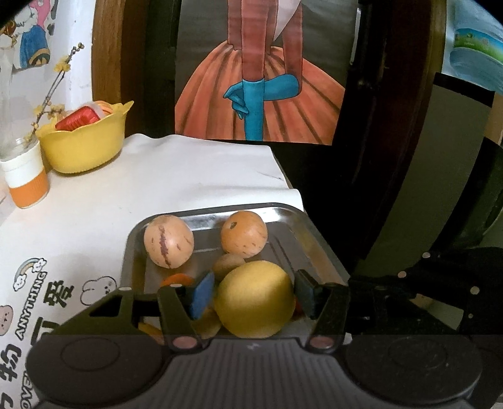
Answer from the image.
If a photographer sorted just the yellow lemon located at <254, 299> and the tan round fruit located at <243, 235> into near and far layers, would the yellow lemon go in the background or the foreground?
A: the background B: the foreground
B
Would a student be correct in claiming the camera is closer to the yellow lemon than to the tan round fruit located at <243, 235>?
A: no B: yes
B
